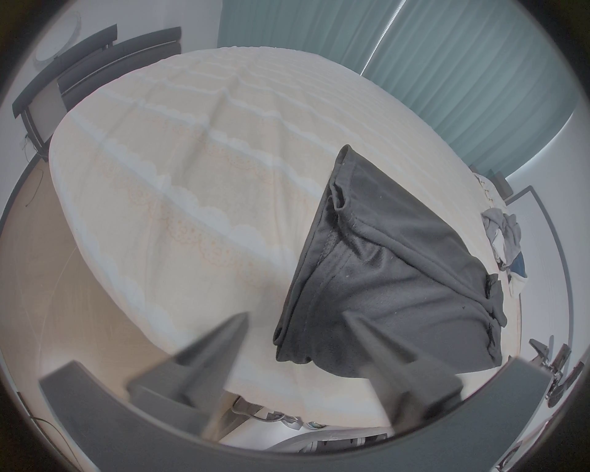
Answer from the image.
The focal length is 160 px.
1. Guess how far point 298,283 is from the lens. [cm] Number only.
10.6
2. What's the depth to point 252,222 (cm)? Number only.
11.3
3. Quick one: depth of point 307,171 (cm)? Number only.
15.1
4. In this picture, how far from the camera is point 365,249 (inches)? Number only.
5.1
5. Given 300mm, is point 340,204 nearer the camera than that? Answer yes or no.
yes
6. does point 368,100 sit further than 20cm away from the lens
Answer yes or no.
yes
